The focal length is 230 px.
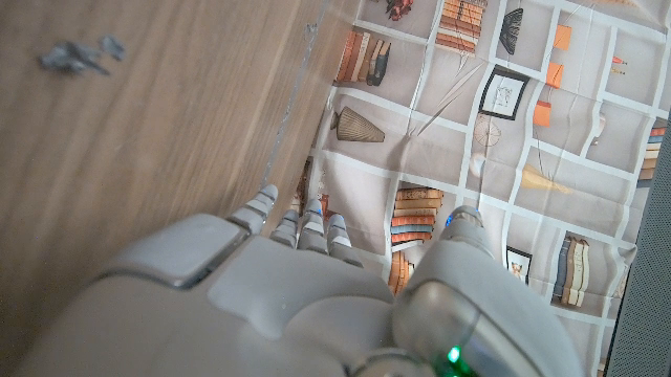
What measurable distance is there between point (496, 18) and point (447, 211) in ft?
1.52

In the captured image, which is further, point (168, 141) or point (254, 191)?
point (254, 191)

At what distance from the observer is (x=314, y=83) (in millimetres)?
367

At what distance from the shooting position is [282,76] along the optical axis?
229mm

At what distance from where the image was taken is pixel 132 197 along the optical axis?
103mm

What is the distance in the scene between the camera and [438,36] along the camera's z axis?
1.874 ft

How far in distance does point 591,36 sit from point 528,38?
0.16m

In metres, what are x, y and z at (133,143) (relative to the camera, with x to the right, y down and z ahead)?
(-0.084, -0.020, 0.095)

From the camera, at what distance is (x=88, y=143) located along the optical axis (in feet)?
0.26

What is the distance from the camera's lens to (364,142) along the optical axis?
555mm

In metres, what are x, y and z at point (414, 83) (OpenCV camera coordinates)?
(0.179, -0.252, 0.562)

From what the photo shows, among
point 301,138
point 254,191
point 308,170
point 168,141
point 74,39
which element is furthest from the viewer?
point 308,170

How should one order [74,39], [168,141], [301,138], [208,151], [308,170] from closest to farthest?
[74,39] < [168,141] < [208,151] < [301,138] < [308,170]

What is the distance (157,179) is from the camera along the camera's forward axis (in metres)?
0.11

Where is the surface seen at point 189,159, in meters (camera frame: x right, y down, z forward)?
(-0.086, -0.019, 0.132)

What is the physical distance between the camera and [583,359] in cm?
58.0

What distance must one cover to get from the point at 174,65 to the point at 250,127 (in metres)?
0.09

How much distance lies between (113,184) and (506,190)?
0.68 metres

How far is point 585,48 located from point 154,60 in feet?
2.95

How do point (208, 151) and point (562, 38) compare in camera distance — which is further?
point (562, 38)

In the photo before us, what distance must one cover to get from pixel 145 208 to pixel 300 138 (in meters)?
0.30

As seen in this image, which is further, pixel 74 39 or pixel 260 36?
pixel 260 36

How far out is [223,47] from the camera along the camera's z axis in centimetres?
13.0
